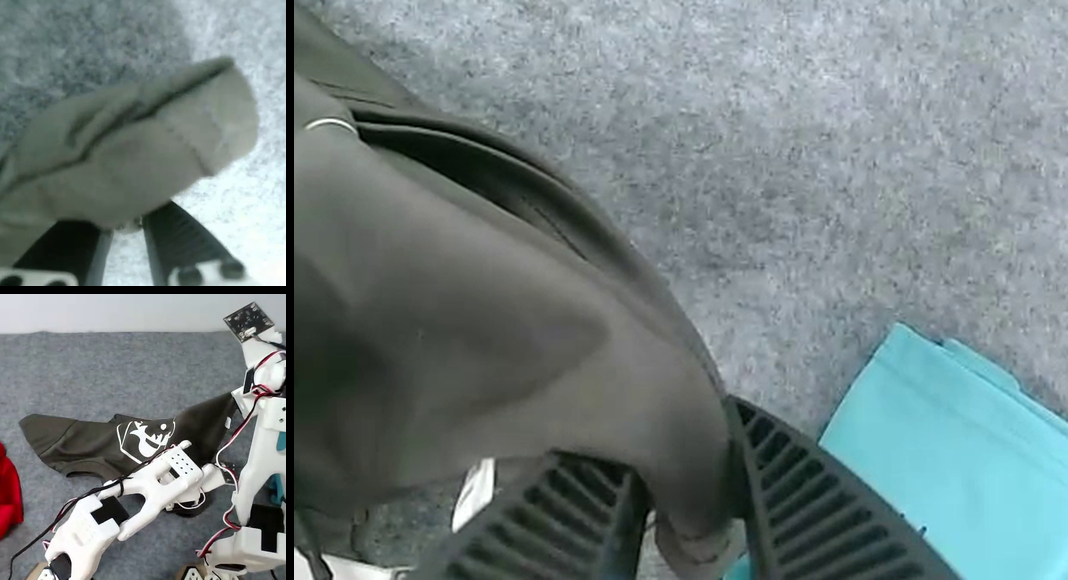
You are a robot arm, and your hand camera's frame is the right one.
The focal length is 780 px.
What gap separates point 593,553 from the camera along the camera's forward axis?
97 millimetres

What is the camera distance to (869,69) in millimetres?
311

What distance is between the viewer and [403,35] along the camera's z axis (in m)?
0.280

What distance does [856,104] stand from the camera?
310mm

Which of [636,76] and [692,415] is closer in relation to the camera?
[692,415]

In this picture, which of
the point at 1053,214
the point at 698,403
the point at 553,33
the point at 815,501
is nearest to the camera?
the point at 815,501

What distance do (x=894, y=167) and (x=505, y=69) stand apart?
0.156m

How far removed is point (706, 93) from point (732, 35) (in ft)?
0.083

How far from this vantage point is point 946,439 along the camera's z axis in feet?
0.971

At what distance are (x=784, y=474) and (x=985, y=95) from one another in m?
0.263

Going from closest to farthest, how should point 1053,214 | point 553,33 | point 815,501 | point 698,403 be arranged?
point 815,501, point 698,403, point 553,33, point 1053,214

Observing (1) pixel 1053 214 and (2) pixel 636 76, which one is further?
(1) pixel 1053 214

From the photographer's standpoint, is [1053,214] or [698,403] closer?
[698,403]

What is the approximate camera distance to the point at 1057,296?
1.088ft

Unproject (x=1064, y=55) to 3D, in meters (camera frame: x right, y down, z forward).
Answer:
(0.168, -0.103, 0.327)

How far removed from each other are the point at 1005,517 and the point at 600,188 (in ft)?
0.669

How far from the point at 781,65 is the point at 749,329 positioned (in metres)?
0.106

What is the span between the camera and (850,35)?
30.9 centimetres

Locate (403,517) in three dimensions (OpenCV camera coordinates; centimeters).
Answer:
(-9.0, 7.5, 26.7)

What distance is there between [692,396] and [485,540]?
0.129 ft

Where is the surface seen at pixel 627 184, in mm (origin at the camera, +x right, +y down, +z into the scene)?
(-20, -40, 296)

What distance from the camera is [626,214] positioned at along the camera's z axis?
296 mm

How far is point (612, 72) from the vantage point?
11.54 inches
